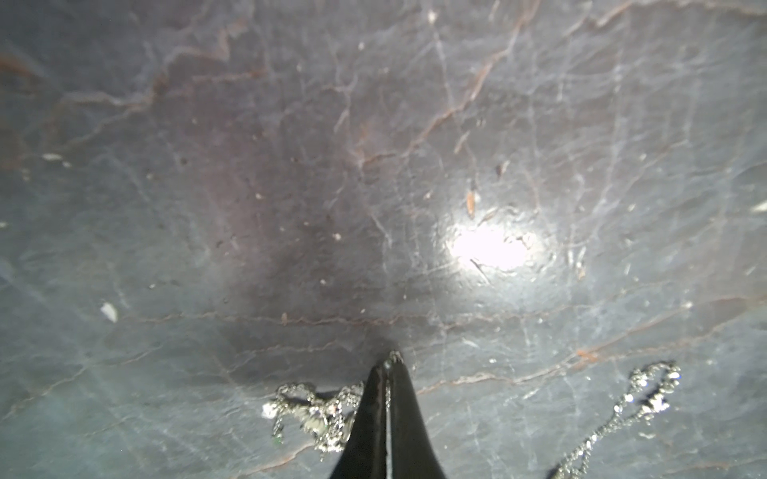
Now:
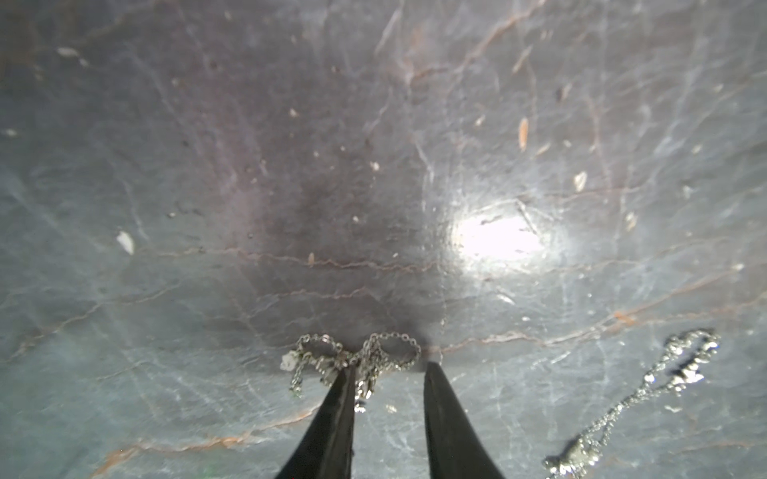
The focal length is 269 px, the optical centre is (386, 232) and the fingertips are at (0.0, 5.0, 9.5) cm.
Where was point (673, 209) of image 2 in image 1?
[618, 259]
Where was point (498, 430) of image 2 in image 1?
[479, 464]
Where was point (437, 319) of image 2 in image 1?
[408, 365]
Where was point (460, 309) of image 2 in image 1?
[429, 355]
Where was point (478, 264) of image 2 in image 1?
[441, 314]
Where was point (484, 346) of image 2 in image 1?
[456, 387]
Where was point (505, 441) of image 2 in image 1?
[487, 474]
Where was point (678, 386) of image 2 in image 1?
[647, 415]
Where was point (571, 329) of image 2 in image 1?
[537, 367]
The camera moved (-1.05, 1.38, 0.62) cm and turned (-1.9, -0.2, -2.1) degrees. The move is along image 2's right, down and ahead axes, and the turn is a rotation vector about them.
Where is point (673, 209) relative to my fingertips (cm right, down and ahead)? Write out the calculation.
Match in image 1: (618, 259)
Lens distortion: small
Corrected for the turn = (618, 259) rotated by (1.9, 0.2, 2.1) degrees = (618, 259)
Parallax in x = 618 - 673 = -55 px
Pixels from centre = 618 - 386 = 232 px
Depth = (focal length × move right - pixels from centre × move ahead) / parallax = (269 × (-1.05) - 232 × 0.62) / (-55) = (-282.45 - 143.84) / (-55) = -426.29 / (-55) = 7.8 cm
Right of the camera = (x - centre x) × depth / focal length = (673 - 386) × 7.8 / 269 = 8.3 cm
Down from the camera = (y - centre y) × depth / focal length = (209 - 232) × 7.8 / 269 = -0.7 cm
Offset = (right, down, depth) - fingertips = (8.3, -0.7, 7.8) - (0.0, 5.0, 9.5) = (8.3, -5.7, -1.7) cm
Would the fingertips close on that exact spot? no
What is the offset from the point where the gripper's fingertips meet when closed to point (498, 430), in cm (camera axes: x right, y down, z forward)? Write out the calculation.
Match in image 1: (479, 464)
Lens distortion: small
Corrected for the turn = (479, 464) rotated by (1.9, 0.2, 2.1) degrees = (469, 452)
Parallax in x = 469 - 498 = -29 px
Pixels from centre = 469 - 386 = 83 px
Depth = (focal length × move right - pixels from centre × move ahead) / parallax = (269 × (-1.05) - 83 × 0.62) / (-29) = (-282.45 - 51.46) / (-29) = -333.91 / (-29) = 11.5 cm
Right of the camera ≈ 4.8 cm
Down from the camera ≈ 8.0 cm
Offset = (right, down, depth) - fingertips = (4.8, 8.0, 11.5) - (0.0, 5.0, 9.5) = (4.8, 3.0, 2.0) cm
Would the fingertips close on that exact spot? no
